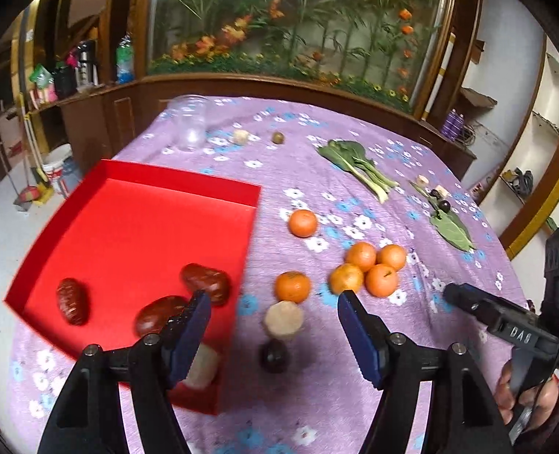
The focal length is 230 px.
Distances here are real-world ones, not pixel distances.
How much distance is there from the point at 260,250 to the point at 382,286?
0.133 metres

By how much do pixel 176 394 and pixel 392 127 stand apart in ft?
5.291

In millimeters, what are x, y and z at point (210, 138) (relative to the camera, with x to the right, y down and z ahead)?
(-131, -170, 393)

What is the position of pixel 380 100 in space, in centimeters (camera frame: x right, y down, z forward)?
(64.8, -80.9, 116.9)

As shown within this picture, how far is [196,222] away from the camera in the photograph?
0.242 metres

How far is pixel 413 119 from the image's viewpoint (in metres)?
1.184

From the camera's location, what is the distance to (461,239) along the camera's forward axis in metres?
0.318

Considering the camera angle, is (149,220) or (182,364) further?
(149,220)

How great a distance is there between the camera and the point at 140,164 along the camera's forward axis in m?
0.242

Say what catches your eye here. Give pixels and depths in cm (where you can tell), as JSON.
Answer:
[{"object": "pale chunk", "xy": [202, 368], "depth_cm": 11.9}, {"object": "small green fruit", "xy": [278, 137], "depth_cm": 41.0}, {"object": "red tray", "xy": [140, 207], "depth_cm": 23.6}, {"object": "dark plum", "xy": [274, 356], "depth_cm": 14.6}, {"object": "clear plastic cup", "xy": [192, 123]}]

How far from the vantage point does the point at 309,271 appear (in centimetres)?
23.0

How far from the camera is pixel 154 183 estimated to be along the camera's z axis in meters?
0.260

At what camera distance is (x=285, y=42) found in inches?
37.83

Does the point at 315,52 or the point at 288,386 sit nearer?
the point at 288,386

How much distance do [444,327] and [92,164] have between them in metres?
1.860

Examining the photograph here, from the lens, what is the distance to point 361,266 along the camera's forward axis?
22.0 centimetres

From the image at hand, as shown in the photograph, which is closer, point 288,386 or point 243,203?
point 288,386

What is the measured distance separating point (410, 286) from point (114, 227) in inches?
14.12
